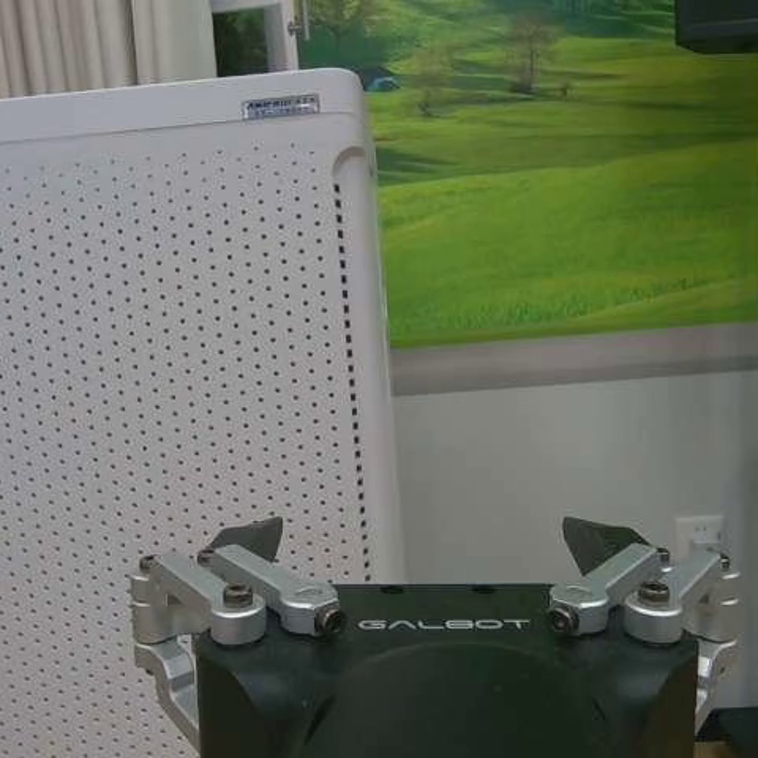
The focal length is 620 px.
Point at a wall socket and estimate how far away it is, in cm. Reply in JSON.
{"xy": [697, 529], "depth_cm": 109.8}
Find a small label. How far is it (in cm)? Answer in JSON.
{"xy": [297, 103], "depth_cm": 55.9}
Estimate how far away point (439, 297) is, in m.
1.083
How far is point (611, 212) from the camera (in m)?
1.049
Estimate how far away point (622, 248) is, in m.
1.055
